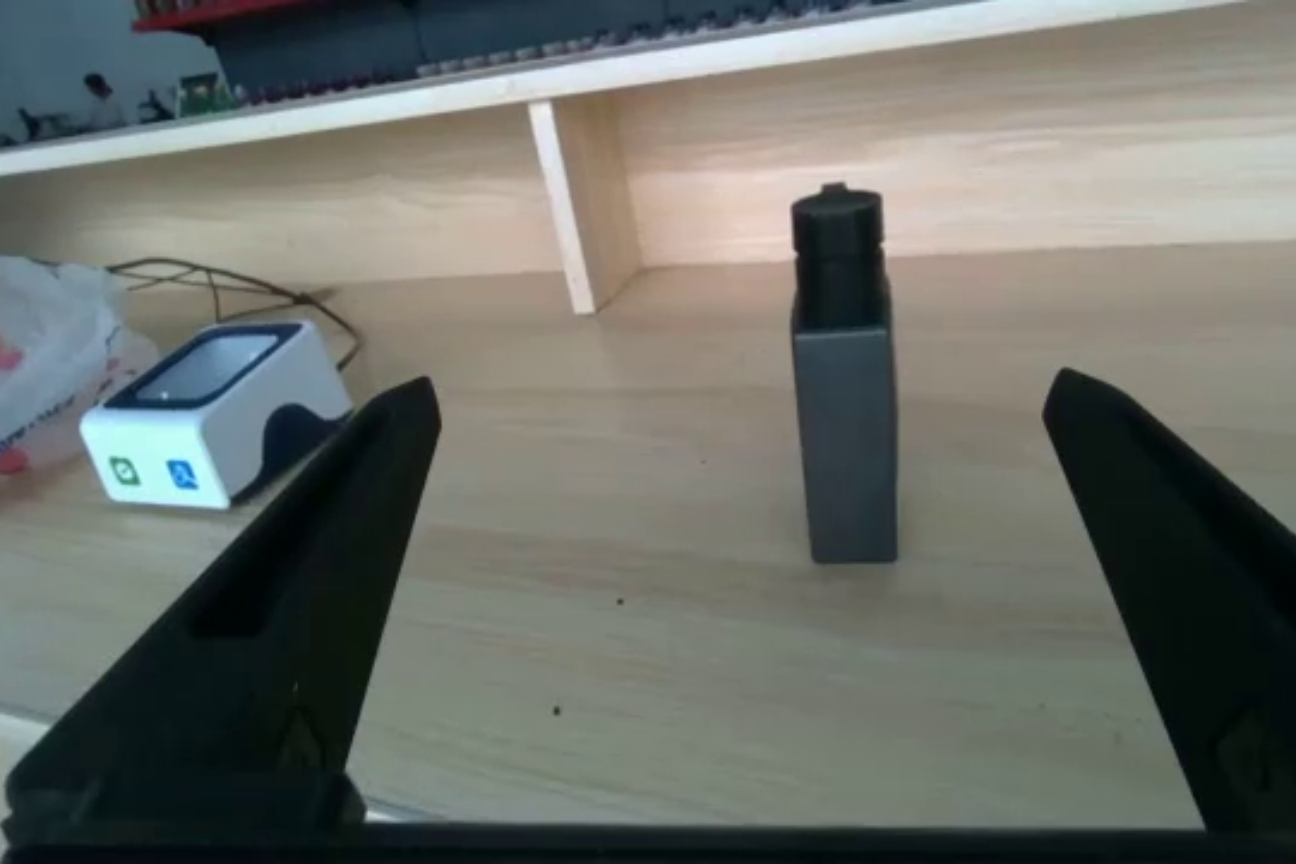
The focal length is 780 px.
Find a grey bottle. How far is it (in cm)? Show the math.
Position in the image: (846, 414)
Edge pixels: (795, 374), (894, 372)
Apparent size = sqrt((894 - 795)^2 + (374 - 372)^2) = 99 px
True size ≈ 3.2 cm
Distance = focal length * true size / apparent size = 780 * 3.2 / 99 = 25.2 cm
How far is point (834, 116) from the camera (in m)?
0.543
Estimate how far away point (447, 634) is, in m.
0.314
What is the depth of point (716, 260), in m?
0.639
